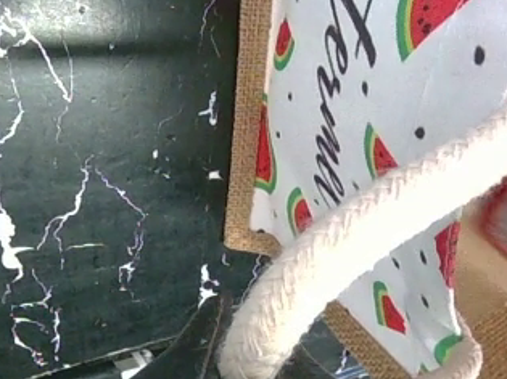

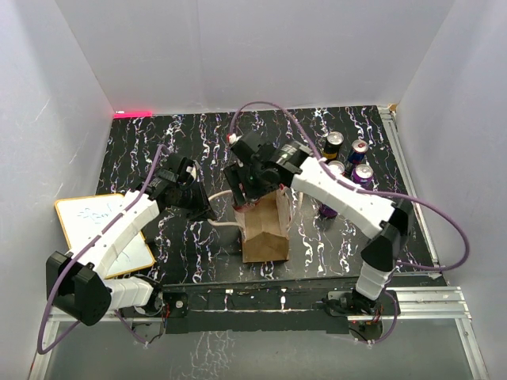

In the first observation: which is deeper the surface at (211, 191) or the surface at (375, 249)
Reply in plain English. Farther: the surface at (211, 191)
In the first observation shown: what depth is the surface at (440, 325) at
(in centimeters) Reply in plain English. Roughly 18 cm.
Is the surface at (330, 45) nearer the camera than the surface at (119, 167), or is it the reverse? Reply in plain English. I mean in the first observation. Closer: the surface at (330, 45)
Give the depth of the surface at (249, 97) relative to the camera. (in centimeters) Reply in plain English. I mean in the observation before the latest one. 28 cm, roughly.
